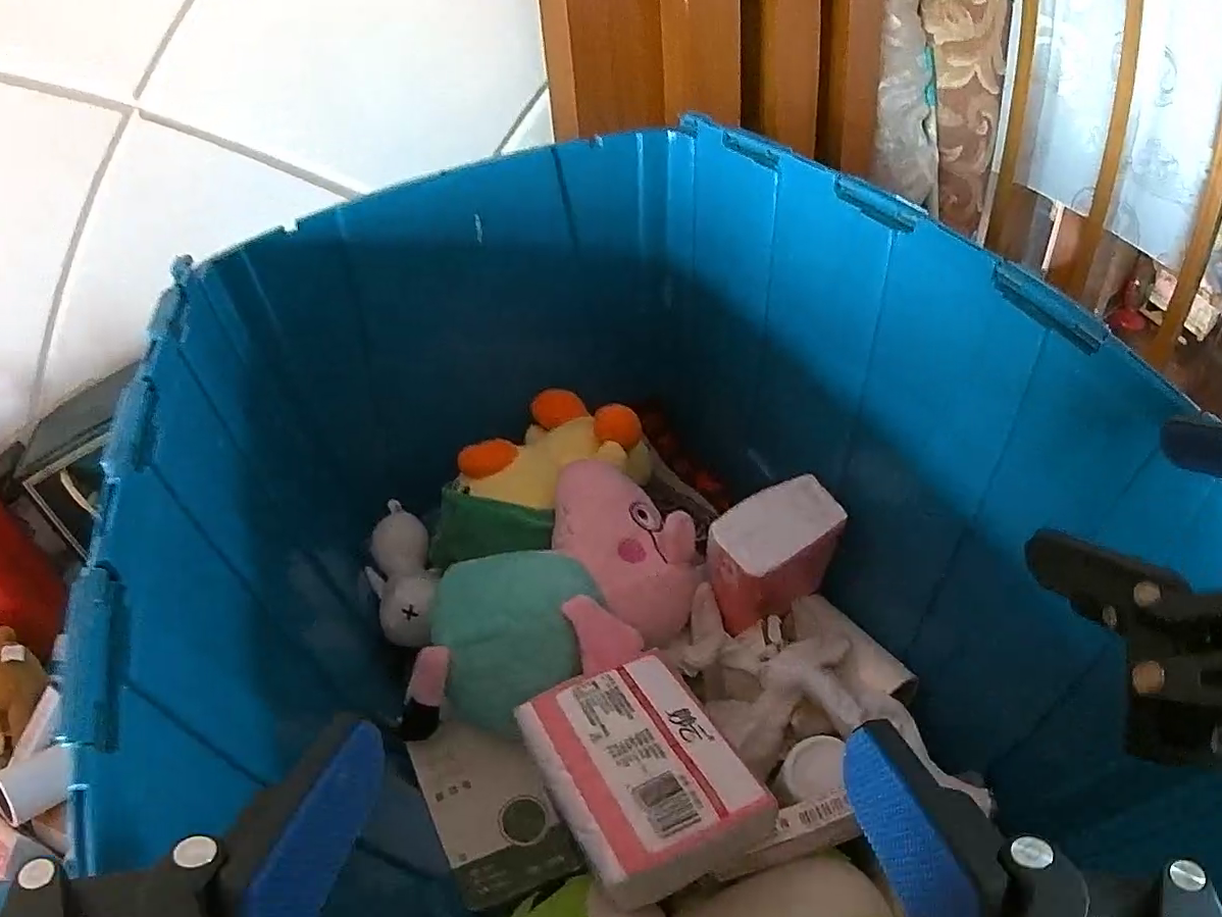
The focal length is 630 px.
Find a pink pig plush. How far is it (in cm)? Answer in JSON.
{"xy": [611, 533], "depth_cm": 37.8}
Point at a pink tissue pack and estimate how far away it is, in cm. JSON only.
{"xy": [774, 544], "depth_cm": 36.5}
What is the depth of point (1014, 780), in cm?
30.3
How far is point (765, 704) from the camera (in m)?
0.365
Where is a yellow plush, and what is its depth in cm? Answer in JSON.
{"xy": [560, 452], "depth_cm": 44.3}
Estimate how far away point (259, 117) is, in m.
0.446
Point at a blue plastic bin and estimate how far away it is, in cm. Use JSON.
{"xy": [815, 289], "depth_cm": 34.6}
